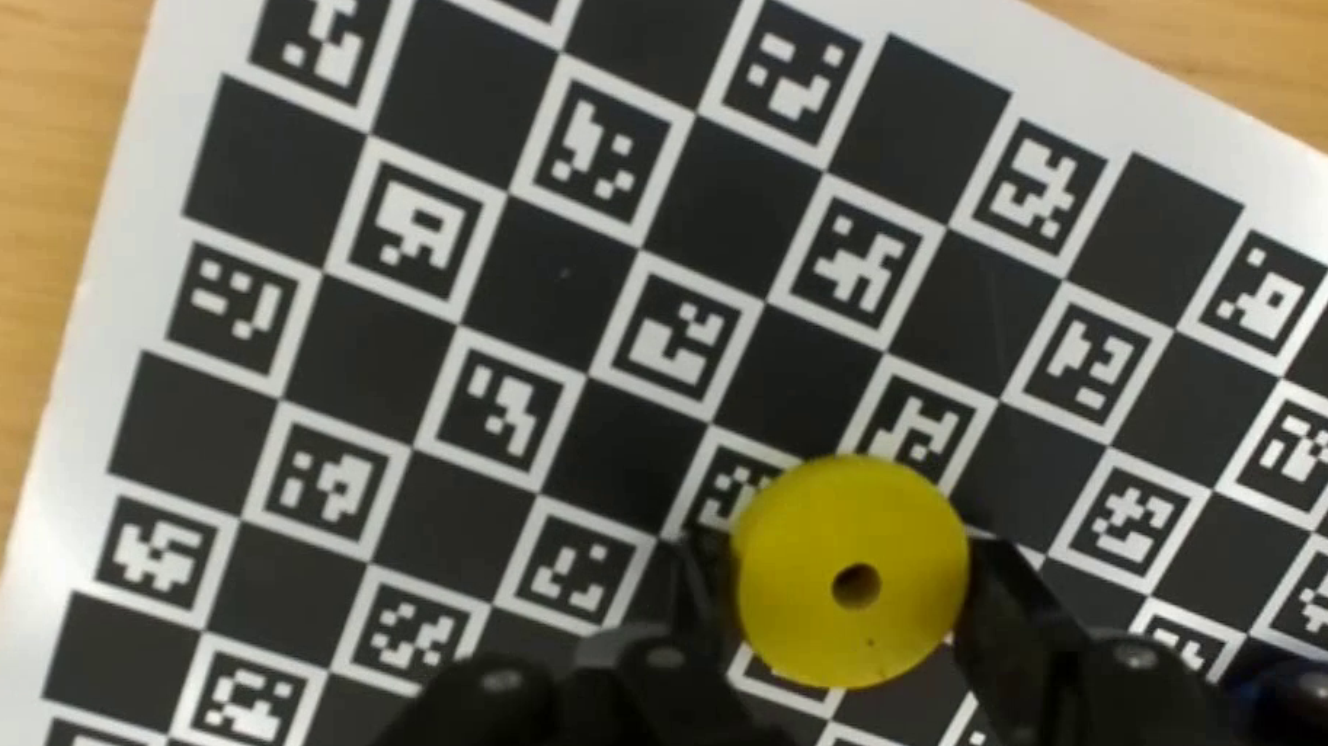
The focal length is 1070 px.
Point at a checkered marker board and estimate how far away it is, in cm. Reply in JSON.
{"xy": [611, 218], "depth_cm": 15.1}
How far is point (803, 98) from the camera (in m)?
0.148
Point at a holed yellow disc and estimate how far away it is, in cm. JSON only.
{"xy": [851, 550], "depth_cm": 15.6}
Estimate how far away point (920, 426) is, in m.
0.164
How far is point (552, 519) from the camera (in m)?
0.164
